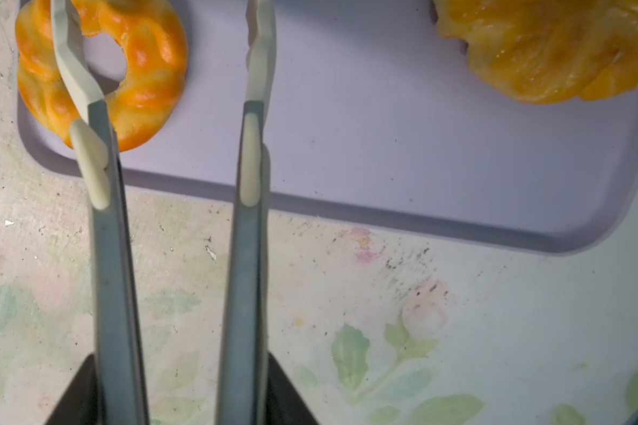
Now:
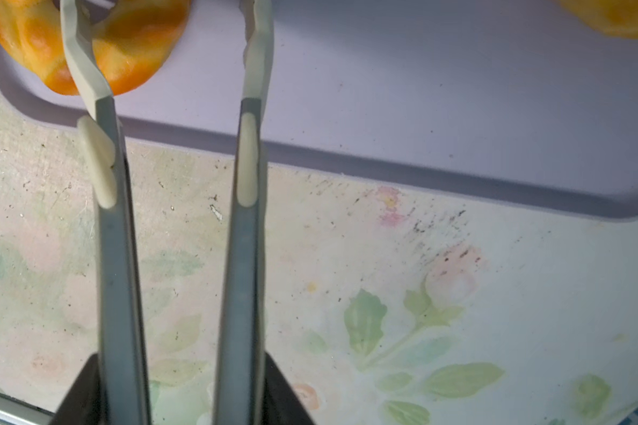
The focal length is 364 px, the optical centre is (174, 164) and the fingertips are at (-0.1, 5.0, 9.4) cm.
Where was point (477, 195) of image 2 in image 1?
[437, 233]
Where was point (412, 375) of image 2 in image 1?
[399, 409]
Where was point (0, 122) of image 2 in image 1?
[21, 174]
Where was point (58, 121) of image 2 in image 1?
[72, 172]
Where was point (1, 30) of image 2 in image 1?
[31, 100]
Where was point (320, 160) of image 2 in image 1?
[299, 205]
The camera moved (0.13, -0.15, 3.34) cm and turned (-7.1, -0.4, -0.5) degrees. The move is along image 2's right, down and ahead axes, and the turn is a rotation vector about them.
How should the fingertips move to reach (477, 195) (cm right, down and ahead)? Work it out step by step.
Match in image 1: (437, 233)
Lens distortion: small
Corrected for the turn = (437, 233) rotated by (7.1, 0.4, 0.5) degrees = (436, 190)
Disparity in x = 436 - 477 = -41 px
Pixels from centre = 436 - 174 = 262 px
Depth = (focal length × move right - pixels from centre × move ahead) / disparity = (364 × 0.13 - 262 × 3.34) / (-41) = (47.32 - 875.08) / (-41) = -827.76 / (-41) = 20.2 cm
Right of the camera ≈ 16.8 cm
Down from the camera ≈ 1.5 cm
From the fingertips = (right, down, depth) - fingertips = (16.8, 1.5, 20.2) - (-0.1, 5.0, 9.4) = (16.9, -3.5, 10.8) cm
Between the fingers? no
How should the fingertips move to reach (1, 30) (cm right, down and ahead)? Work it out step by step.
Match in image 1: (31, 100)
Lens distortion: small
Corrected for the turn = (31, 100) rotated by (7.1, 0.4, 0.5) degrees = (30, 51)
Disparity in x = 30 - 1 = 29 px
Pixels from centre = 30 - 174 = -144 px
Depth = (focal length × move right - pixels from centre × move ahead) / disparity = (364 × 0.13 - (-144) × 3.34) / 29 = (47.32 - (-480.96)) / 29 = 528.28 / 29 = 18.2 cm
Right of the camera ≈ -8.7 cm
Down from the camera ≈ -6.3 cm
From the fingertips = (right, down, depth) - fingertips = (-8.7, -6.3, 18.2) - (-0.1, 5.0, 9.4) = (-8.6, -11.3, 8.8) cm
Between the fingers? no
